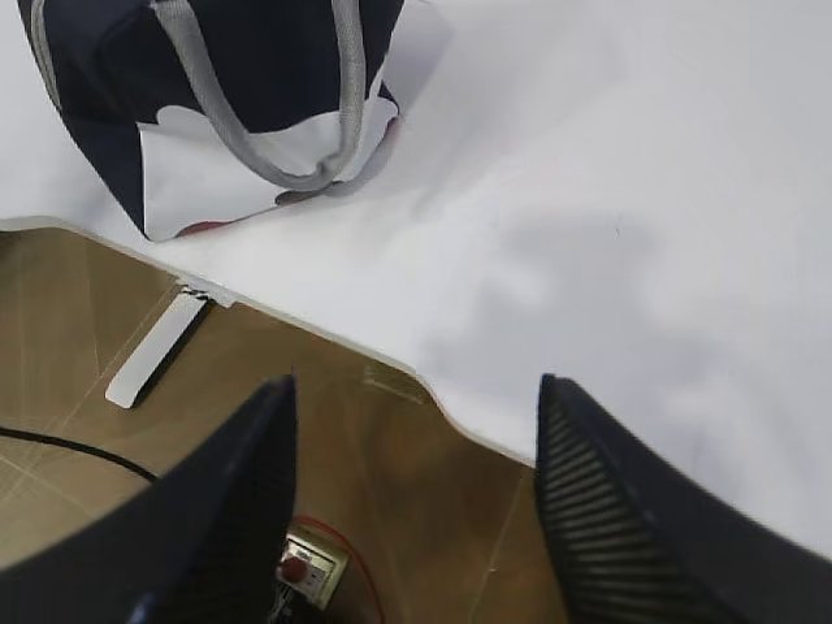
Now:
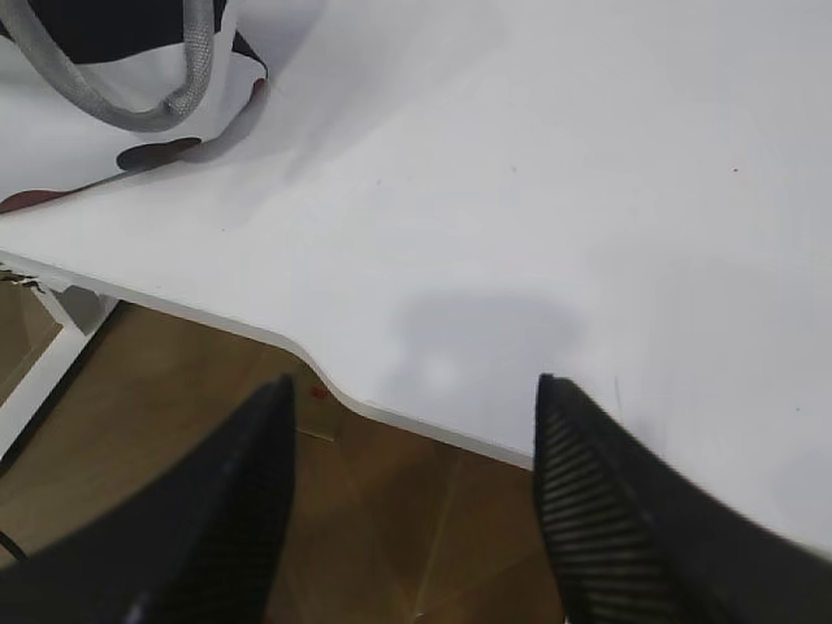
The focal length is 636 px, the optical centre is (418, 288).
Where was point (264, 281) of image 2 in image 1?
[391, 315]
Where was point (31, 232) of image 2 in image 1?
[205, 255]
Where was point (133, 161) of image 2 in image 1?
[287, 200]
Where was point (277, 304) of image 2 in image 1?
[402, 337]
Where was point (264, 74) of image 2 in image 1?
[396, 112]
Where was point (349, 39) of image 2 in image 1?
[473, 75]
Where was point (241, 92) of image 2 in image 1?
[377, 134]
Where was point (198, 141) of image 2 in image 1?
[340, 182]
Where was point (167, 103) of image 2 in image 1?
[323, 164]
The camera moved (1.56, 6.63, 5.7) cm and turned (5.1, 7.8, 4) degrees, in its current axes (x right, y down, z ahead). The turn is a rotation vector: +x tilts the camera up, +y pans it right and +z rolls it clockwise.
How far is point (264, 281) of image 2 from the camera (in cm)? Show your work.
Match in image 1: (391, 315)
Lens distortion: small
Without the rotation = (391, 315) rotated by (-5.1, -7.8, -4) degrees = (307, 378)
Disparity in y = 378 − 281 = 97 px
Pixels from centre = 378 − 288 = 90 px
Depth = (focal length × move down − pixels from centre × move ahead) ÷ disparity = (636 × 6.63 − 90 × 5.7) ÷ 97 = (4216.68 − 513) ÷ 97 = 3703.68 ÷ 97 = 38.2 cm
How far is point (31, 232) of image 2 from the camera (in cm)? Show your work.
Match in image 1: (205, 255)
Lens distortion: small
Without the rotation = (205, 255) rotated by (-5.1, -7.8, -4) degrees = (103, 330)
Disparity in y = 330 − 232 = 98 px
Pixels from centre = 330 − 288 = 42 px
Depth = (focal length × move down − pixels from centre × move ahead) ÷ disparity = (636 × 6.63 − 42 × 5.7) ÷ 98 = (4216.68 − 239.4) ÷ 98 = 3977.28 ÷ 98 = 40.6 cm
